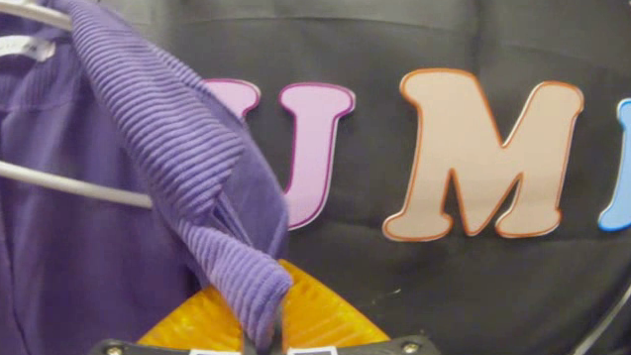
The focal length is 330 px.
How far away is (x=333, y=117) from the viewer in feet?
1.530

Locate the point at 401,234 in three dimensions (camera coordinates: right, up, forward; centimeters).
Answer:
(13.2, -10.0, 46.3)

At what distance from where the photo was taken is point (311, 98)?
1.546ft

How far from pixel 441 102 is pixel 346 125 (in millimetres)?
148

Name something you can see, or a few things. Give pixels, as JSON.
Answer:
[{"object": "sweater", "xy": [21, 194]}]

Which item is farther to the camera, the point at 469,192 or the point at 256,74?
the point at 256,74

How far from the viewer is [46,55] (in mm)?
102

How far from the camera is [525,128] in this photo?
1.369 feet

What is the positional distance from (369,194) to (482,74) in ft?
0.914

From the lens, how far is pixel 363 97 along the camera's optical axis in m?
0.460

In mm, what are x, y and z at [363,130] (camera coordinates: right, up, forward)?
(72, 77, 462)

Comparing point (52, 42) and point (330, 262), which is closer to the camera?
point (52, 42)

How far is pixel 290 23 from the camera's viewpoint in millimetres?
482

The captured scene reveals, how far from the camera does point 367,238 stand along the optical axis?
47.5 centimetres

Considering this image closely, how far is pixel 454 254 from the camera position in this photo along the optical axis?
459mm

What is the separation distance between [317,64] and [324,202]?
24.5cm

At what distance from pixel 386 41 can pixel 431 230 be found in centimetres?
33.6
